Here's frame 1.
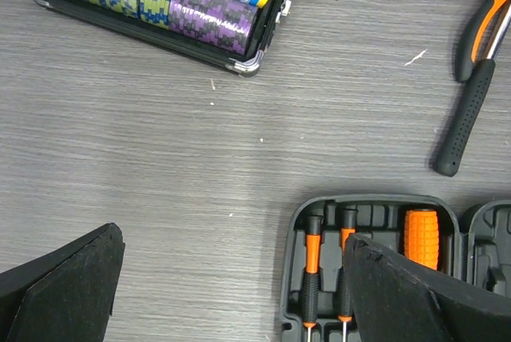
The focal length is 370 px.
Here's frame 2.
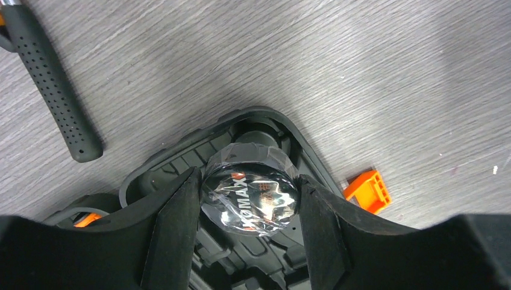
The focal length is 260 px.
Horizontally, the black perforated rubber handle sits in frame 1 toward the right.
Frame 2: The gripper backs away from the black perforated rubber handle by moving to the right.
